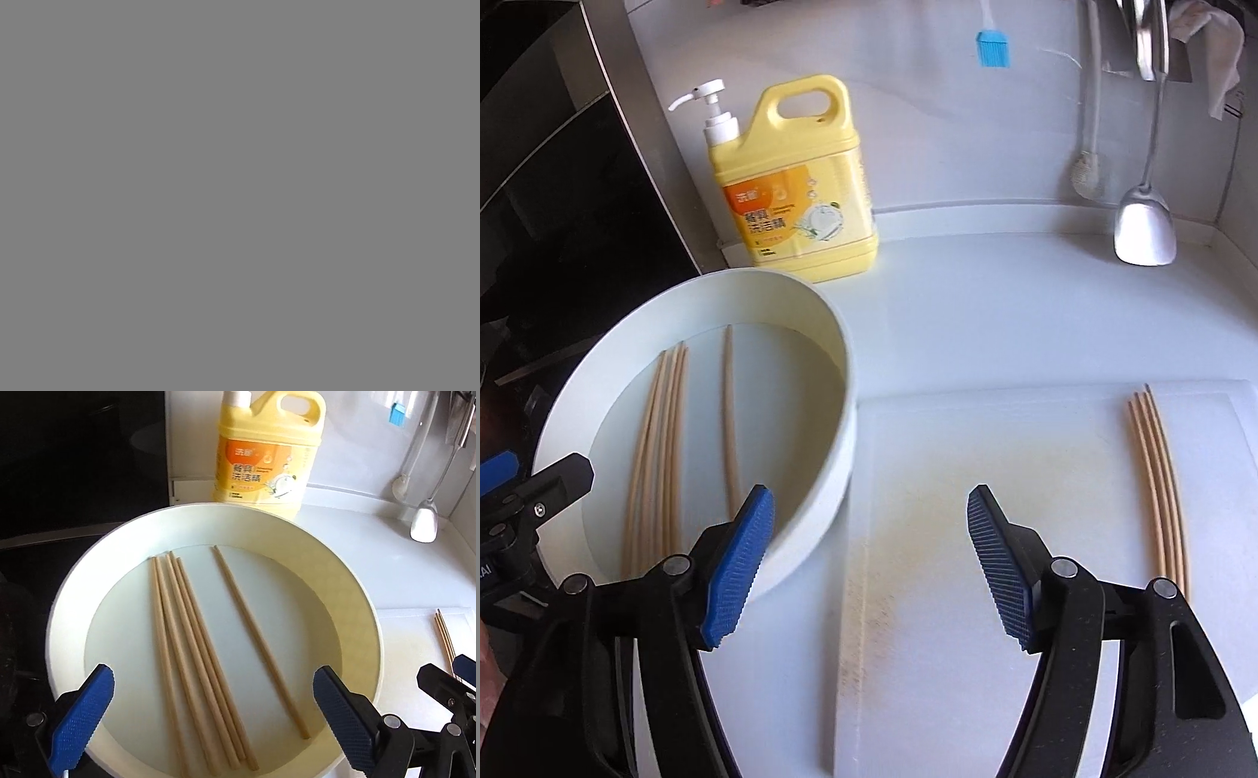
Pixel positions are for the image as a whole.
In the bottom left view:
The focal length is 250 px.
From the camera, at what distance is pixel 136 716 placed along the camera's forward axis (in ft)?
0.58

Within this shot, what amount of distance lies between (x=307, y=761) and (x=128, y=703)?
154 mm

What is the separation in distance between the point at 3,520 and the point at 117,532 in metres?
0.27

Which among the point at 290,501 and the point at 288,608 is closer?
the point at 288,608

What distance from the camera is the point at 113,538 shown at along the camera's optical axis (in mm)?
231

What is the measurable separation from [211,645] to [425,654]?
11.32 inches

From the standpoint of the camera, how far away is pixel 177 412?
303 millimetres

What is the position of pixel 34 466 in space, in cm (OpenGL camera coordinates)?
(-27.0, 16.8, -23.3)

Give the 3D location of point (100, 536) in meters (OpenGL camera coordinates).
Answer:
(-0.207, 0.076, -0.341)

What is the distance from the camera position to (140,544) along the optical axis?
0.26 meters

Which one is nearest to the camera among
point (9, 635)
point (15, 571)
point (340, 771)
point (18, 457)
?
point (9, 635)

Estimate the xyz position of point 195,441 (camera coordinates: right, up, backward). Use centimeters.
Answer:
(-6.2, 22.5, -34.6)

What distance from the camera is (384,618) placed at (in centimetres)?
29.7

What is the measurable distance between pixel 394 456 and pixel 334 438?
0.492ft

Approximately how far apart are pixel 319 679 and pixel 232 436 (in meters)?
0.28

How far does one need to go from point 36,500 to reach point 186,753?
0.38 meters

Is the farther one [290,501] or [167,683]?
[290,501]

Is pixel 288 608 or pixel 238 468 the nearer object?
pixel 288 608

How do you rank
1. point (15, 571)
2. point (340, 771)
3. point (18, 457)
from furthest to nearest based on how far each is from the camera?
point (15, 571) → point (18, 457) → point (340, 771)

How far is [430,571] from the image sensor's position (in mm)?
401

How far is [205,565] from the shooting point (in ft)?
0.95

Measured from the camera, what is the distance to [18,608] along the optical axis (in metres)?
0.19

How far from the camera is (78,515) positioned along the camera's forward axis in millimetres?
316
